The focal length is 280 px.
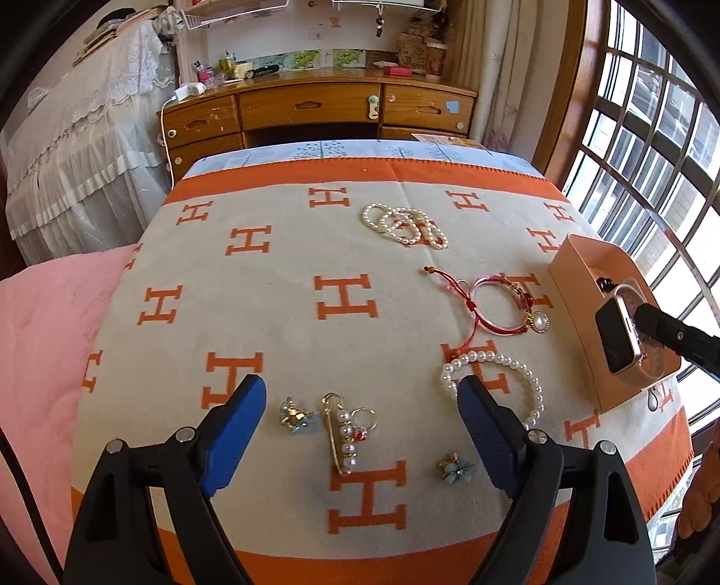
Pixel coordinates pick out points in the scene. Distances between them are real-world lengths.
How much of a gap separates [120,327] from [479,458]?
0.318 m

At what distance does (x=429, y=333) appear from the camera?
0.201m

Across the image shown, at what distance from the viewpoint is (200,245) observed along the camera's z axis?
0.840 ft

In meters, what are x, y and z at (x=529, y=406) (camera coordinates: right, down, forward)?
(0.125, 0.074, 0.165)

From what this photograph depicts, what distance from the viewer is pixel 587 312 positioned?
0.189 meters

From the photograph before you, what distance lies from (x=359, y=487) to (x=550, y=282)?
0.259m

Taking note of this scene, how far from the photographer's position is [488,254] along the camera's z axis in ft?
0.841

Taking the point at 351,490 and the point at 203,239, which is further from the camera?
the point at 203,239

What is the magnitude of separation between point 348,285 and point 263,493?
167 mm

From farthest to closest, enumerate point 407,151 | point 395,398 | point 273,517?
point 407,151 → point 395,398 → point 273,517

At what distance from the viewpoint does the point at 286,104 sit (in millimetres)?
731

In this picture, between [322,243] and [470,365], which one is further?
[322,243]

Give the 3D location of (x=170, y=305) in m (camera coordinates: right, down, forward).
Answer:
(-0.170, 0.000, 0.209)

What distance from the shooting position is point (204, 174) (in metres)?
0.357

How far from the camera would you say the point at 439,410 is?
166 millimetres

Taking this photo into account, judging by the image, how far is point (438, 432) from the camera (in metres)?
0.158

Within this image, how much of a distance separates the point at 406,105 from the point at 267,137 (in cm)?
51.0

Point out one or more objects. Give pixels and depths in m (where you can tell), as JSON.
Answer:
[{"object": "pearl safety-pin brooch", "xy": [344, 432], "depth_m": 0.154}, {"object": "pink box", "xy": [576, 270], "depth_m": 0.204}, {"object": "wooden desk", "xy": [314, 108], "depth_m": 0.756}, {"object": "pink bangle", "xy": [495, 302]}, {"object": "pearl bracelet", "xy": [508, 362]}, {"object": "orange-and-beige blanket", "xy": [287, 324], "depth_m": 0.203}]
